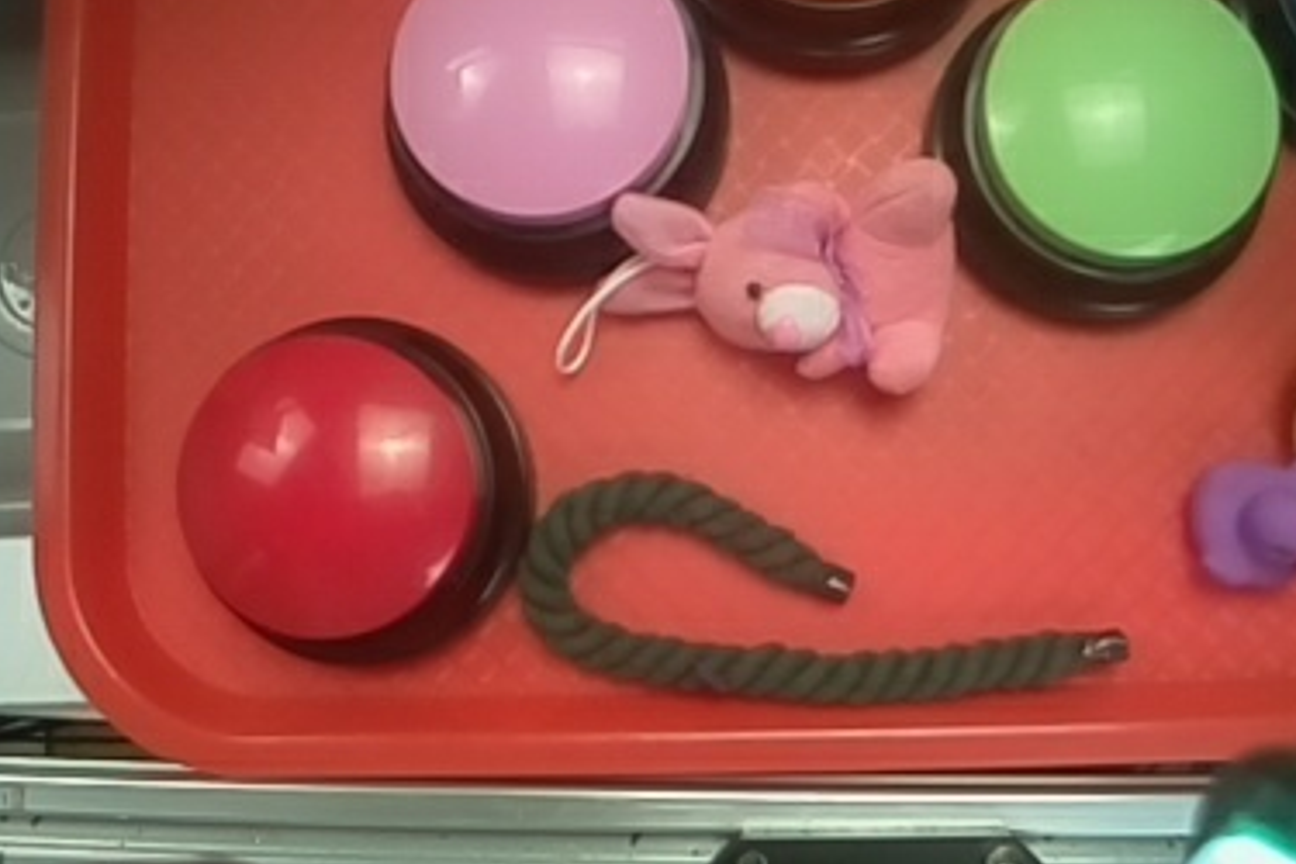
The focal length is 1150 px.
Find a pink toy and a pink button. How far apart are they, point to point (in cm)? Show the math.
Pink toy: at (813, 274), depth ≈ 26.2 cm
Pink button: at (547, 70), depth ≈ 25.7 cm
Gap across the image ≈ 7.6 cm
Depth gap = 26.2 - 25.7 = 0.5 cm
Distance = √(gap across the image² + depth gap²) = √(7.6² + 0.5²) = 7.6 cm
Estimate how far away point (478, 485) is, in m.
0.265
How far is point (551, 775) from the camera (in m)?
0.285
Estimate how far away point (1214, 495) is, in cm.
28.6
